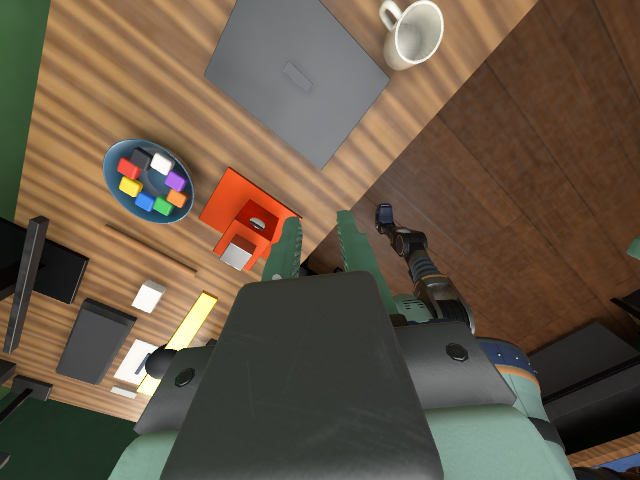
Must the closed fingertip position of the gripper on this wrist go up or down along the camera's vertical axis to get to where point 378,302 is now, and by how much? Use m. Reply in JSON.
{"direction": "down", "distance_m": 0.024}

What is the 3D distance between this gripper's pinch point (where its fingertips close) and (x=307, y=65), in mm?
429

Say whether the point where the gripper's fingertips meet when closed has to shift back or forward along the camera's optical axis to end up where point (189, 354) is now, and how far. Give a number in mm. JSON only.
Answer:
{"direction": "back", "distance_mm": 106}

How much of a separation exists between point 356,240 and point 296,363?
0.09 meters

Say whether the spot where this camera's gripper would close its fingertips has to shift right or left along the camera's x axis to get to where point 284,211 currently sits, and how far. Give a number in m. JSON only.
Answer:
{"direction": "left", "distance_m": 0.093}

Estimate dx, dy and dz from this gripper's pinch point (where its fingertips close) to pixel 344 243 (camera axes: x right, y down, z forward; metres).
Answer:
(0.014, 0.014, -0.045)

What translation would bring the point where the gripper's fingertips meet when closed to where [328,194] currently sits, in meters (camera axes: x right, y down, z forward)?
(0.023, -0.107, 0.421)

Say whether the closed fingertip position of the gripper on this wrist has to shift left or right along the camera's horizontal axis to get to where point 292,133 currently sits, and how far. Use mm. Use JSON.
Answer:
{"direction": "left", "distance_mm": 60}

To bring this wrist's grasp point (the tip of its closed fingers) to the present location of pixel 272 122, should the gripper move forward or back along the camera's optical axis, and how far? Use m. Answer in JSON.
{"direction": "forward", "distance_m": 0.319}

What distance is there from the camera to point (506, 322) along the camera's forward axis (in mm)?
1968

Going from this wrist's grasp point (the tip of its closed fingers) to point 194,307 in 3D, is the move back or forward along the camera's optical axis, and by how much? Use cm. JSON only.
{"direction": "forward", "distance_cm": 24.1}

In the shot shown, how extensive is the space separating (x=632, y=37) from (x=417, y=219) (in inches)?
48.42

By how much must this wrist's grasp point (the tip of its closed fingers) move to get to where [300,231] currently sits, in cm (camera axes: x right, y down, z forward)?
(-1.3, 0.6, -1.2)

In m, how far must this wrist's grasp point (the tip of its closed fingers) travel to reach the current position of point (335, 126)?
0.40

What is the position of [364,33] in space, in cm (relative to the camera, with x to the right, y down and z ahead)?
(8.7, -40.2, 43.6)

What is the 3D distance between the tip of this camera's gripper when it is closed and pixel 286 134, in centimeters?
40.5

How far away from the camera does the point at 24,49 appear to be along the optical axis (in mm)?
585

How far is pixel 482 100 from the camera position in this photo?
3.799ft

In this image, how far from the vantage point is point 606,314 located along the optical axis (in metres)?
1.95

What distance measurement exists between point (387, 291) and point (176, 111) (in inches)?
24.00
